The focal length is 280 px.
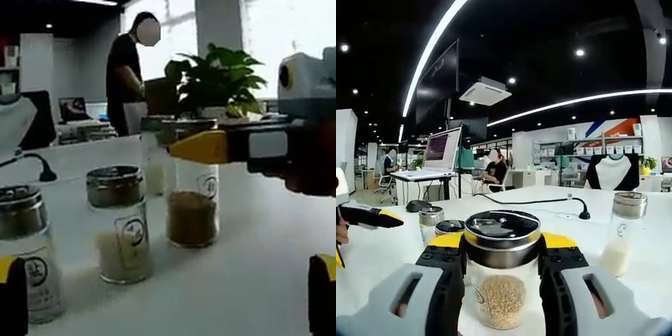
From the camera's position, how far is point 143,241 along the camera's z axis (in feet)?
0.690

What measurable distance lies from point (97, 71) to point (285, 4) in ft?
11.608

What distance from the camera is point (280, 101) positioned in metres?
0.263

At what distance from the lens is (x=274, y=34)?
7.472ft

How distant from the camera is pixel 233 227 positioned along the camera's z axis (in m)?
0.303

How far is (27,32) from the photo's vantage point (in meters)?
4.296

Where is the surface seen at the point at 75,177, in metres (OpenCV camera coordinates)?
(-0.198, 0.022, 0.576)

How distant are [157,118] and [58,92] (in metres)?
5.065

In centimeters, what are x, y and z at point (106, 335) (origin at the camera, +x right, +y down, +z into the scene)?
(-3.8, 10.6, 15.1)

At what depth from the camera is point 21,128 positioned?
3.548 ft

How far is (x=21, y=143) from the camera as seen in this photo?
42.12 inches

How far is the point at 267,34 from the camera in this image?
91.80 inches

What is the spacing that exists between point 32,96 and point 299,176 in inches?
46.70

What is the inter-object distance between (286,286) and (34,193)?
0.190 metres

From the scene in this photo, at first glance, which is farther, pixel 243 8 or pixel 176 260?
pixel 243 8

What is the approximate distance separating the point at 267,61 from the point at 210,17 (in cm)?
87.2

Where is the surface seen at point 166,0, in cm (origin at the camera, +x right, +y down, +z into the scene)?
(-2.1, -221.3, 324.0)

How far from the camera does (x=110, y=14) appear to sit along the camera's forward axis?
4.171 m

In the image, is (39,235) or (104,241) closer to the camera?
(39,235)

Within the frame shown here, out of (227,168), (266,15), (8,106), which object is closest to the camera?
(227,168)

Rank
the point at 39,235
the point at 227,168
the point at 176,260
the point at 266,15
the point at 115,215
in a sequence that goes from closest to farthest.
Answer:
the point at 39,235 < the point at 115,215 < the point at 176,260 < the point at 227,168 < the point at 266,15

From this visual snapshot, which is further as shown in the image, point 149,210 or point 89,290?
point 149,210

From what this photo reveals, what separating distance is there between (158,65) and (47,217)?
3695 mm
